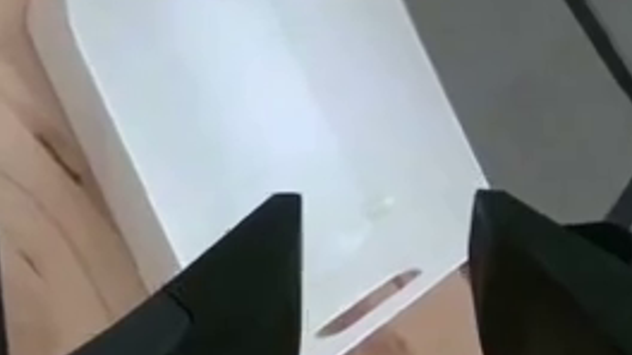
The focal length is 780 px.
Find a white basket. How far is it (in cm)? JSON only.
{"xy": [240, 68], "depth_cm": 39.4}
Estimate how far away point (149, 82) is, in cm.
36.5
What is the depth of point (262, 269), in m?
0.080
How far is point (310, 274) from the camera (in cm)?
35.6
